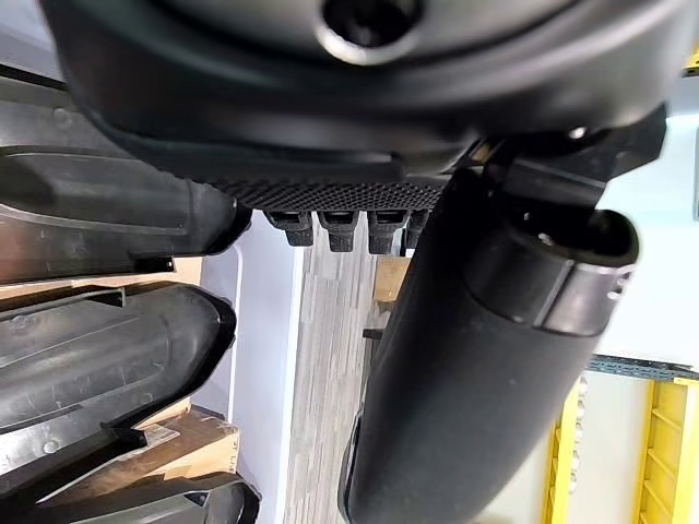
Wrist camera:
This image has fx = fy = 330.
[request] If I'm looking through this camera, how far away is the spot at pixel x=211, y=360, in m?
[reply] Around 0.386 m
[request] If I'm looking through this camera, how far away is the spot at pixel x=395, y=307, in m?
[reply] Around 0.076 m
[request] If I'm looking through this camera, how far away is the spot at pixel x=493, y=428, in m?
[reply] Around 0.067 m
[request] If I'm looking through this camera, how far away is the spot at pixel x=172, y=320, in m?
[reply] Around 0.333 m
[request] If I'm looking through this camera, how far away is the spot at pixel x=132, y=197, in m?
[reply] Around 0.266 m
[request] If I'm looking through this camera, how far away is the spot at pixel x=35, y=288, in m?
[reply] Around 0.224 m
